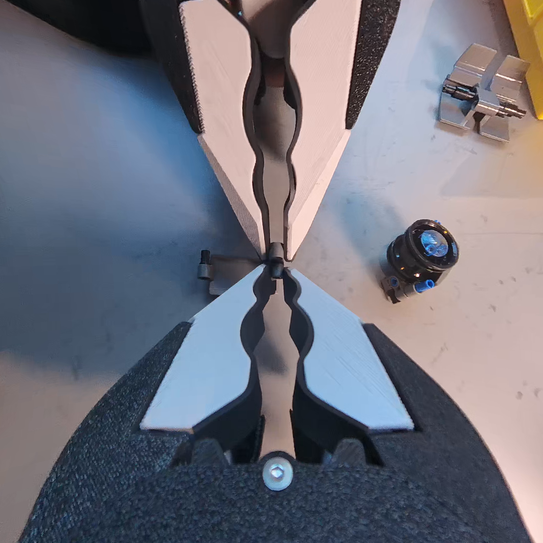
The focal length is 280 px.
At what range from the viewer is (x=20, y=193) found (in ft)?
0.56

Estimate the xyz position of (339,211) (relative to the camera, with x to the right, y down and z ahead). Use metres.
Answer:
(0.045, -0.038, 0.185)

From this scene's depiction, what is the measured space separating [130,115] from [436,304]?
0.760ft

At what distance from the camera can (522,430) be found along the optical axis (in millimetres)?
152

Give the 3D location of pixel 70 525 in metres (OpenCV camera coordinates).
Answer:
(-0.035, 0.044, 0.046)

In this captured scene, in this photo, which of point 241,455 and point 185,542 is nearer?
point 185,542

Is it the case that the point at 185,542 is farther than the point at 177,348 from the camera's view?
No

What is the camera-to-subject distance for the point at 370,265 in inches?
6.91

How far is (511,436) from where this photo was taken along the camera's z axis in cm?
15.0

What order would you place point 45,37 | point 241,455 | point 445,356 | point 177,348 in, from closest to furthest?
point 177,348, point 241,455, point 445,356, point 45,37

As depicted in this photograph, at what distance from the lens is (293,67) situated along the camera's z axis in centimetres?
11.2

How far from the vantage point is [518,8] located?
235 mm

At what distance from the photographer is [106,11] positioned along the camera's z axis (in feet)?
0.64

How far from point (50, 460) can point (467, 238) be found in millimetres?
273

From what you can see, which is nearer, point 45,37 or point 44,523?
point 44,523

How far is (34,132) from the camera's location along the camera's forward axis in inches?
7.21

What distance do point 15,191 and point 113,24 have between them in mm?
124

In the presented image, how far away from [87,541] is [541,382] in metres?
0.23

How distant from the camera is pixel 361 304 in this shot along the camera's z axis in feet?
0.55

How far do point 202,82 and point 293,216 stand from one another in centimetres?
6.3

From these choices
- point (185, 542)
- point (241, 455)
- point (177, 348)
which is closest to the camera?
point (185, 542)

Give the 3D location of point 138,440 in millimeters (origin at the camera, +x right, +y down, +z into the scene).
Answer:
(-29, 37, 58)

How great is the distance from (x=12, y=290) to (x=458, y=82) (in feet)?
1.07
